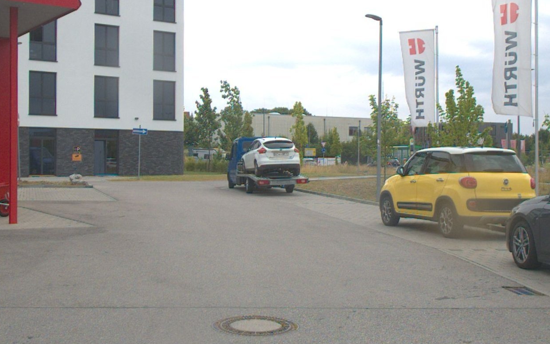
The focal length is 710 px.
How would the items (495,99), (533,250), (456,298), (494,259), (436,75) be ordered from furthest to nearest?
(436,75) → (495,99) → (494,259) → (533,250) → (456,298)

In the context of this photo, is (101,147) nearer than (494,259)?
No

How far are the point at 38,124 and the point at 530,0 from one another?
30.7 metres

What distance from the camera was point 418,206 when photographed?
14.6m

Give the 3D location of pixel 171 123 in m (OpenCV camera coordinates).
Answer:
(-7.04, -3.13, 48.74)

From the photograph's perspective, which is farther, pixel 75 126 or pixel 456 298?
pixel 75 126

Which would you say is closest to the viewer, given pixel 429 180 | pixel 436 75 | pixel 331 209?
pixel 429 180

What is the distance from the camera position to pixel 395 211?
1574cm

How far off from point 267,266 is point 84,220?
6730 millimetres

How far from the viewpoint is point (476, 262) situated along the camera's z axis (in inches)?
400

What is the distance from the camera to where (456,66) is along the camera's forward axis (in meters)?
25.8

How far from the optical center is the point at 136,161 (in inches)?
1860

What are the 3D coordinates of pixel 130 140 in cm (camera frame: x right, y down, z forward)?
(-951, -198, 4695)

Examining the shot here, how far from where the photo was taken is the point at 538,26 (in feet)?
74.1

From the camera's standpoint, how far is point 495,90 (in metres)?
23.8

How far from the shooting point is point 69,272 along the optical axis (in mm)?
8648

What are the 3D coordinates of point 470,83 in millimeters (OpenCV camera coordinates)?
(7181, -3093, 26127)

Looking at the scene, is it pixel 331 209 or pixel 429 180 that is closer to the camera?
pixel 429 180

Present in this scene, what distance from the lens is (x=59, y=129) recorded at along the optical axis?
44.3 m

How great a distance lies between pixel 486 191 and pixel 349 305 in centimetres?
668

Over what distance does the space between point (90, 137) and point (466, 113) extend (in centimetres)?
2754

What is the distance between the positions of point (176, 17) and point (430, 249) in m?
40.2

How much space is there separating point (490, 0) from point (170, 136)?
2880 centimetres
